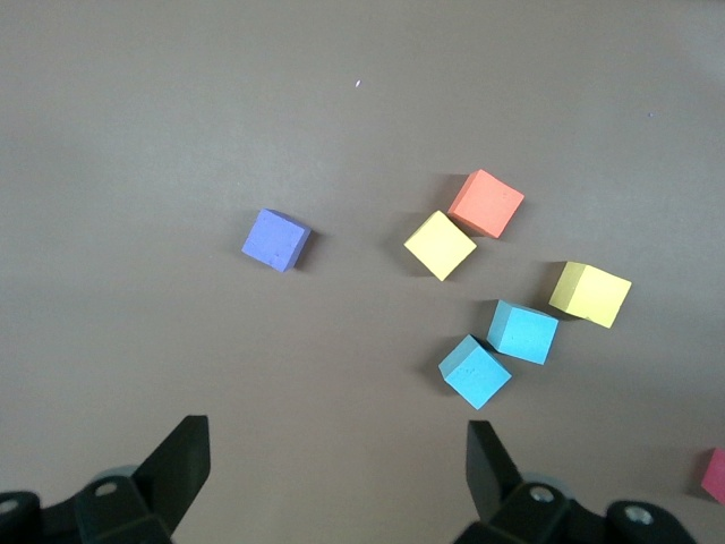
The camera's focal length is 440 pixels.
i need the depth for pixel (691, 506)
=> 0.610 metres.
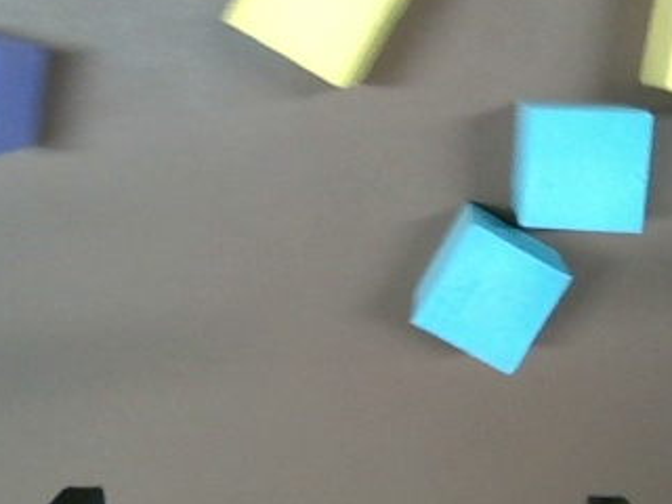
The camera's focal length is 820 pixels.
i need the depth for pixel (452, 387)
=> 0.485 metres.
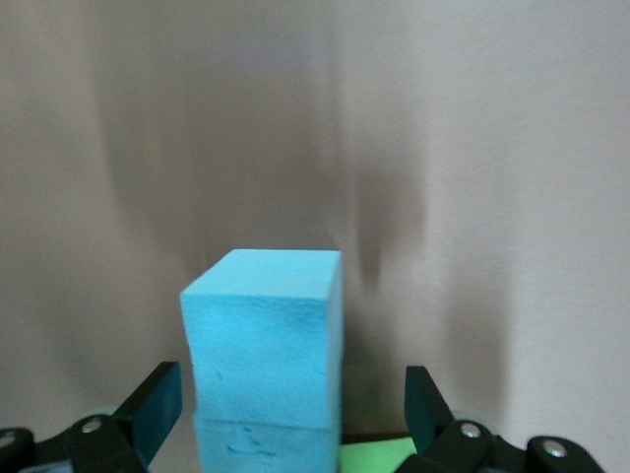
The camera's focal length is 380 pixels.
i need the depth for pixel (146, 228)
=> 0.210 metres.
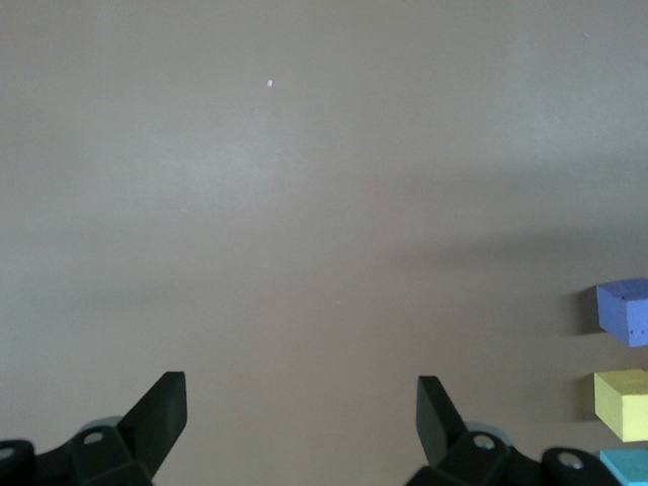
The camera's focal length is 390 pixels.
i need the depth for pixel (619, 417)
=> 0.487 metres.
